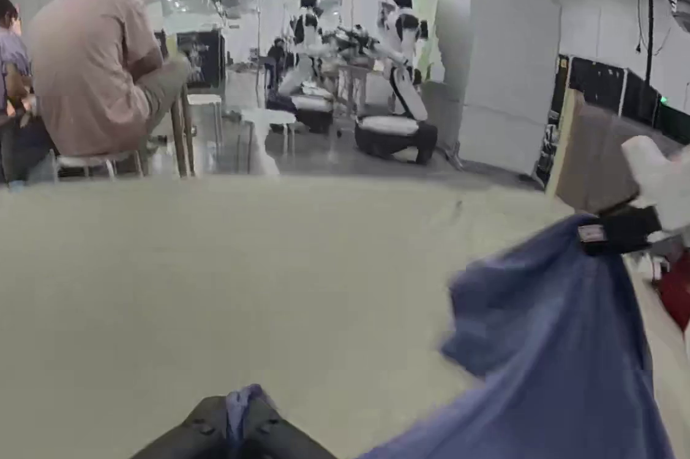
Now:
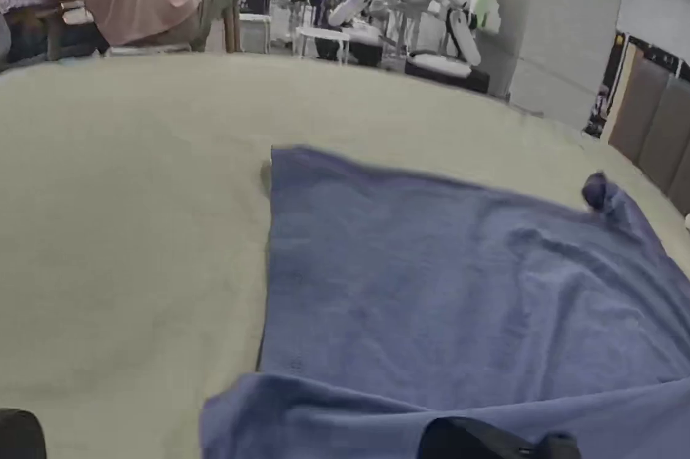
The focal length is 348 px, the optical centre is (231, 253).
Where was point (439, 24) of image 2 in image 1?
[384, 82]
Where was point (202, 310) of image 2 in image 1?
out of view
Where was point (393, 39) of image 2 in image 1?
[344, 97]
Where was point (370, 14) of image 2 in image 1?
[321, 74]
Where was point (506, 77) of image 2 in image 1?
[454, 126]
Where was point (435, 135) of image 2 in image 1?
[353, 279]
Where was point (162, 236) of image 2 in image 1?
[88, 457]
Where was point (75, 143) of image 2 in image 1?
[17, 331]
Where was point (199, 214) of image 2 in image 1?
[116, 433]
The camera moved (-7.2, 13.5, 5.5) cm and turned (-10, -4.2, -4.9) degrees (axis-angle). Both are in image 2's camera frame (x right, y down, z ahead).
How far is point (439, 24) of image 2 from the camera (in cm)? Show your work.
Match in image 1: (384, 82)
Lens distortion: too large to triangulate
Depth ≈ 229.4 cm
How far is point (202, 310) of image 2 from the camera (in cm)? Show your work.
Match in image 1: out of view, so can't triangulate
Depth ≈ 19.3 cm
